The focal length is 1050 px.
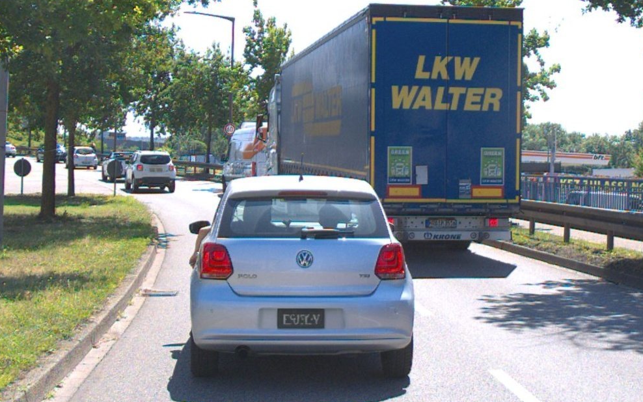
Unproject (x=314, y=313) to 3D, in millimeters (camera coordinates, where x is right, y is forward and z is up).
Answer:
(-54, 7282, -741)

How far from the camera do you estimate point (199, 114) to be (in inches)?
2889

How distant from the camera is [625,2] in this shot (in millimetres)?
16248

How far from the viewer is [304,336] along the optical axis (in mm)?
7185

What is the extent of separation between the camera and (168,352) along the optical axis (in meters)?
8.79

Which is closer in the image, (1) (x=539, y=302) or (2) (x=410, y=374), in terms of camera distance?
(2) (x=410, y=374)

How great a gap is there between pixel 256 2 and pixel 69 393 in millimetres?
44281

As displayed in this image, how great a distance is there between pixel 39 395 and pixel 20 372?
0.32 metres

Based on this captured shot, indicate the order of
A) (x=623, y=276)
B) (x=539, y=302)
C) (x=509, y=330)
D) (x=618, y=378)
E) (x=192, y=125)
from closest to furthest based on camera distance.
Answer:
(x=618, y=378) → (x=509, y=330) → (x=539, y=302) → (x=623, y=276) → (x=192, y=125)

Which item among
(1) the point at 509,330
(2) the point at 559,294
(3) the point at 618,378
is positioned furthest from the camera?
(2) the point at 559,294

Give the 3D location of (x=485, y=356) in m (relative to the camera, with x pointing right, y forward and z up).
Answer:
(1.37, 8.81, -1.23)

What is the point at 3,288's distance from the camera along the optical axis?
39.6 feet

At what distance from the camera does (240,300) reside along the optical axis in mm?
7255

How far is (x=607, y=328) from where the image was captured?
10.5m

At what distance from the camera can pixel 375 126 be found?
16.8m

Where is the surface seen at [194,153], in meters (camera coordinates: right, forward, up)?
(-9.12, 75.72, 3.25)

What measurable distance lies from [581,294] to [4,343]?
7.69 metres

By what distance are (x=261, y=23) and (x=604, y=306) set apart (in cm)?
3971

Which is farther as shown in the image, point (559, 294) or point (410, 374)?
point (559, 294)

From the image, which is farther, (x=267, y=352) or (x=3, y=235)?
(x=3, y=235)

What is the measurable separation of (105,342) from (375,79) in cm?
848

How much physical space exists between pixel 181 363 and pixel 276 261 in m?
1.27

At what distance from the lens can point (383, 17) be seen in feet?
55.0
